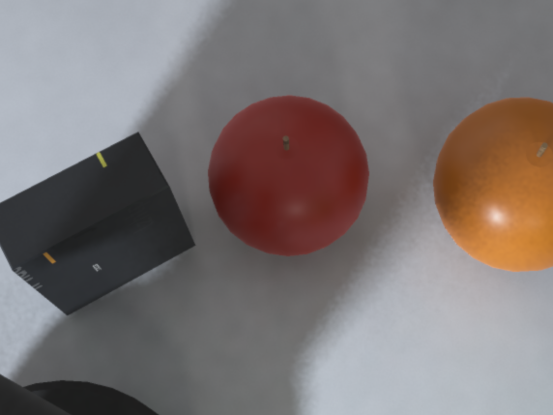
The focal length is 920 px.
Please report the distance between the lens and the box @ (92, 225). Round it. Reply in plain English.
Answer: Looks like 38 cm.
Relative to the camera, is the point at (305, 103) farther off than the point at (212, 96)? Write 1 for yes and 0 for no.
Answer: 0
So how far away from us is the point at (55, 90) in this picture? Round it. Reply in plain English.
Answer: The camera is 49 cm from the point at (55, 90).
